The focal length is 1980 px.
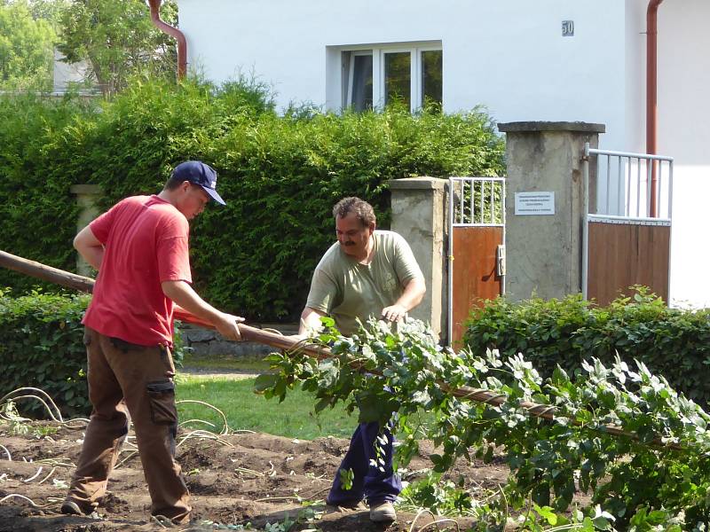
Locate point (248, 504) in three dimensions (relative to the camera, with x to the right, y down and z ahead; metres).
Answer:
(-0.57, 1.27, 10.47)

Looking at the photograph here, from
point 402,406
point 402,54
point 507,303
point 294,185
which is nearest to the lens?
point 402,406

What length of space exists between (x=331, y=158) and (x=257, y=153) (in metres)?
1.12

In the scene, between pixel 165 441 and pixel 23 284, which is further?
pixel 23 284

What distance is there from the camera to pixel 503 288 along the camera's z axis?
2155 centimetres

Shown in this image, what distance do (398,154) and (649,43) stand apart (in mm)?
5515

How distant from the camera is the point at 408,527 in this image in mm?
9656

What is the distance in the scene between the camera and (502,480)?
11.5m

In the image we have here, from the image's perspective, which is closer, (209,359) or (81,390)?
(81,390)

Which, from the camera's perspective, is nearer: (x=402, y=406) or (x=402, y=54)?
(x=402, y=406)

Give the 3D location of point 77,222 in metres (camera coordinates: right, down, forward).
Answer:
(-3.52, -0.55, 25.08)

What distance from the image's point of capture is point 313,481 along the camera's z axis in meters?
11.6

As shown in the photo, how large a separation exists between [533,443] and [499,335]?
20.3 feet

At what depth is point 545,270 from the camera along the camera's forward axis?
58.8ft

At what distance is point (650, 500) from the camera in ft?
28.5

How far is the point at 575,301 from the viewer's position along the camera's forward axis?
14917mm

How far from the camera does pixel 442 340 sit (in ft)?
70.3

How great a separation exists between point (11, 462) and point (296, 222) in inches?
405

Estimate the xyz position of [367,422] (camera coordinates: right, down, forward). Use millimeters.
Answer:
(59, 713, 8997)

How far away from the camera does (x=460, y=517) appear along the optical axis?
983 centimetres

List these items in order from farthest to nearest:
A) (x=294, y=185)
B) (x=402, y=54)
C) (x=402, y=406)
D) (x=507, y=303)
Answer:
(x=402, y=54)
(x=294, y=185)
(x=507, y=303)
(x=402, y=406)

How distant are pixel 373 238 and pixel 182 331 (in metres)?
13.4

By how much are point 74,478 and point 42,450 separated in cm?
321
